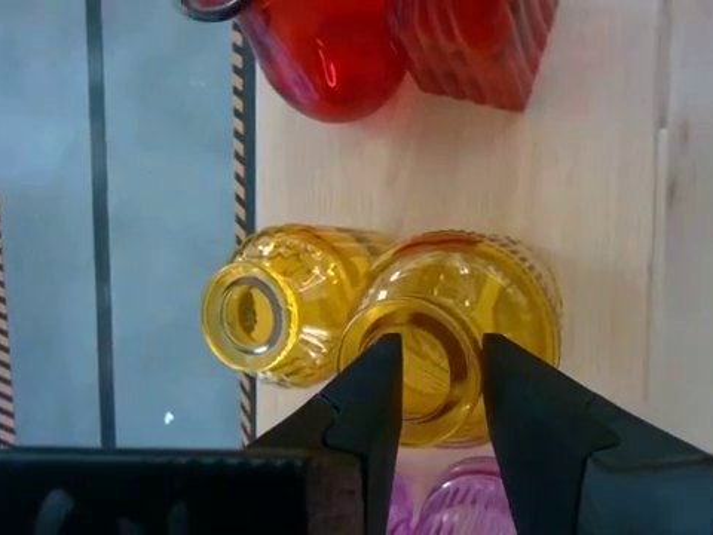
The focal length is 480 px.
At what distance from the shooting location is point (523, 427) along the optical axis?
0.077 m

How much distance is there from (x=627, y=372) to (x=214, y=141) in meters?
1.493

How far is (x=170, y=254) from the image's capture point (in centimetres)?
161.8

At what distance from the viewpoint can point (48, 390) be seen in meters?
1.887

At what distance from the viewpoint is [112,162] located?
5.599 ft

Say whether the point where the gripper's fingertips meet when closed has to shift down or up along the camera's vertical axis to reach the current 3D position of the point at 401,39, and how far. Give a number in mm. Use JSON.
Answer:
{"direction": "up", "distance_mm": 107}

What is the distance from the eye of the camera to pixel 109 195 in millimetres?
1720

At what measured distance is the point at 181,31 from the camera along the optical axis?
1.553 m

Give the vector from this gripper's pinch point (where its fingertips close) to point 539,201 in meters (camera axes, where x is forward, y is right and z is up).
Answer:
(0.100, 0.061, 0.049)

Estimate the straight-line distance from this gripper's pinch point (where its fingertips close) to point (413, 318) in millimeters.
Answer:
12

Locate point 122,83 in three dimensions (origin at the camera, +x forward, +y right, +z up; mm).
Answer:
(1672, -769, 608)

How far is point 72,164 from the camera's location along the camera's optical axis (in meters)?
1.791

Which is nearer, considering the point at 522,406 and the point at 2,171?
the point at 522,406

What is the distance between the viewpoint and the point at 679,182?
0.998 ft

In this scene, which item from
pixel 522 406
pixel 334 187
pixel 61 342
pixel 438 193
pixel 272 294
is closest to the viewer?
pixel 522 406

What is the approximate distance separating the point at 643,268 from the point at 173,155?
1605 mm

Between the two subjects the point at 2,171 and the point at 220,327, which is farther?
the point at 2,171

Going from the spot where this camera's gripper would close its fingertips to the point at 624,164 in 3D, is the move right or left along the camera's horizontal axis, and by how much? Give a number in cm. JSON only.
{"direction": "right", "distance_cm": 9.2}

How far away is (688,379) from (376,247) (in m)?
0.253

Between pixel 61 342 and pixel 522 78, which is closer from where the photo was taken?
pixel 522 78

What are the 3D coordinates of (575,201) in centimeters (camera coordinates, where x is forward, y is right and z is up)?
(20.1, 9.6, 2.9)

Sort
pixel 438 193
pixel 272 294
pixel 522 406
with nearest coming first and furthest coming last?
1. pixel 522 406
2. pixel 272 294
3. pixel 438 193

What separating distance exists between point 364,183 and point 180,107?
1.509 metres

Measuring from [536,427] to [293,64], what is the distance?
0.576 feet

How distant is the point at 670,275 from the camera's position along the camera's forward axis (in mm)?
308

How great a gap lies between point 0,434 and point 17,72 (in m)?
1.377

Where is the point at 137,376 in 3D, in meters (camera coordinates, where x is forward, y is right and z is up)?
(1.703, -0.738, -0.371)
